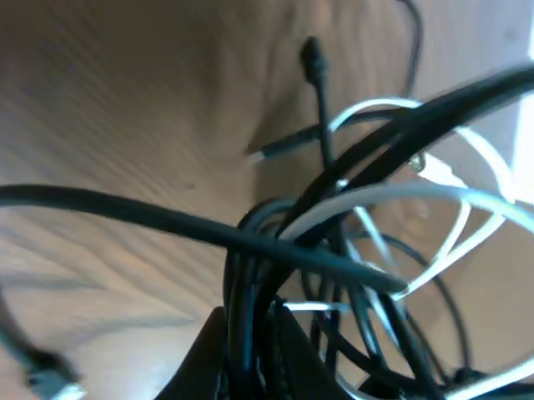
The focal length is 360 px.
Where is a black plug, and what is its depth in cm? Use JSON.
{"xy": [51, 382], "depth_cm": 17.0}
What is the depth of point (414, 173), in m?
0.384
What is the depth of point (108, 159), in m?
0.150
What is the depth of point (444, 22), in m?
0.298
